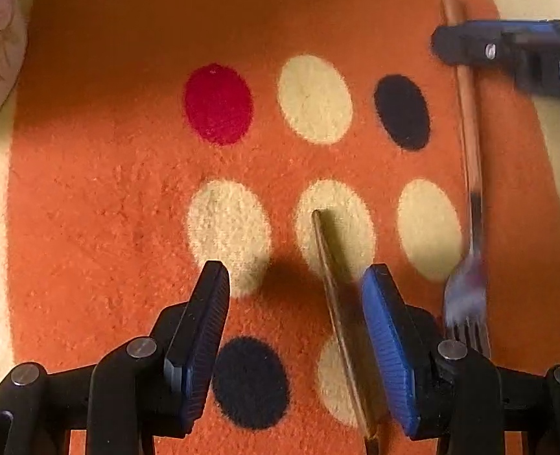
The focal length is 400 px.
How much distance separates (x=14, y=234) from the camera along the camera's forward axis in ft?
0.43

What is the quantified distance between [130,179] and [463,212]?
0.14 m

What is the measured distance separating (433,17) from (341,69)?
0.229 feet

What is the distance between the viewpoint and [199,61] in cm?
15.4

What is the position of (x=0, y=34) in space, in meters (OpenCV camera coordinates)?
(-0.109, -0.070, 0.113)

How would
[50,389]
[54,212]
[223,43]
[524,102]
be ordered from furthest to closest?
1. [524,102]
2. [223,43]
3. [54,212]
4. [50,389]

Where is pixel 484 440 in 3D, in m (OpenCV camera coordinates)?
(0.034, 0.038, 0.055)

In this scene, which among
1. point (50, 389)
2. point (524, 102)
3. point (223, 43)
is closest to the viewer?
point (50, 389)

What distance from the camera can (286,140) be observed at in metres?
0.15

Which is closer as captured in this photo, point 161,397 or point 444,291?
point 161,397

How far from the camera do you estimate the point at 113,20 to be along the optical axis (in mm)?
151

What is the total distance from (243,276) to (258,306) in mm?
12

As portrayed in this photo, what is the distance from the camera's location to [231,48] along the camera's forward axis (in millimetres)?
157

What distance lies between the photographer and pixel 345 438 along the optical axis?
136 mm

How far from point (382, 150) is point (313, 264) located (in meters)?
0.06

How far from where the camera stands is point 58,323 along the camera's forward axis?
0.13 meters

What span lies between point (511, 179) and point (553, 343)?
8.5 centimetres

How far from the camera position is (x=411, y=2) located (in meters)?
0.18

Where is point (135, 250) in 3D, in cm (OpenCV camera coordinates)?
(-5.2, 0.9, 13.7)

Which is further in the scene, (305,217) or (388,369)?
(305,217)

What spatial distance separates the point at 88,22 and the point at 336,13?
11.7cm

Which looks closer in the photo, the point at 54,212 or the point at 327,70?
the point at 54,212

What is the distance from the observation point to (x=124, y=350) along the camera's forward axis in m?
0.08
